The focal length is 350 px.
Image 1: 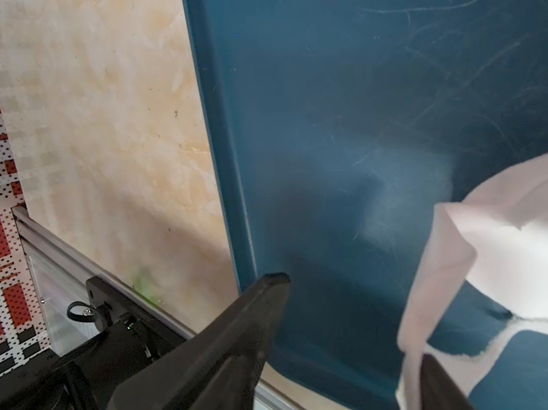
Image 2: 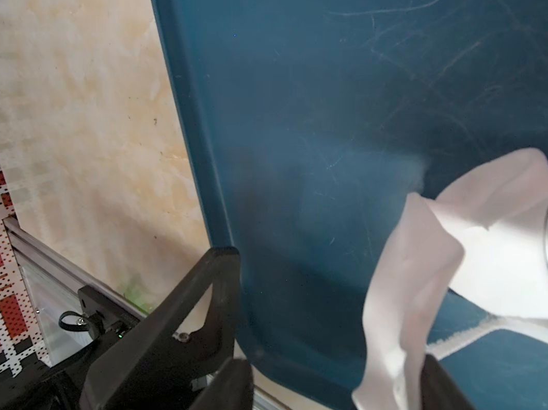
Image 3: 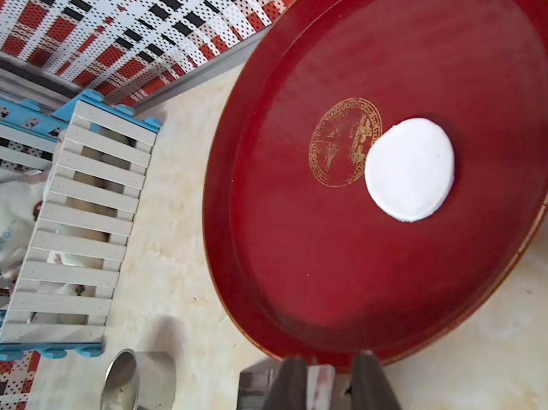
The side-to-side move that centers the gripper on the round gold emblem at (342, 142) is 0.01 m to the right.
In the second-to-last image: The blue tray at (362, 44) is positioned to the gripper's right.
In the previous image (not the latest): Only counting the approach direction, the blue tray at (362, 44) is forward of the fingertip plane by 0.09 m.
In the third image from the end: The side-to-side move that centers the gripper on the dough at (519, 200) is 0.07 m to the right.
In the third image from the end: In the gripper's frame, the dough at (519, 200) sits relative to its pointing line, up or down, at 0.03 m up.
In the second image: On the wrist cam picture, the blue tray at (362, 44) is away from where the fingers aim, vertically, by 0.07 m up.
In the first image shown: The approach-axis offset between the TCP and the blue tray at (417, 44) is 0.09 m.
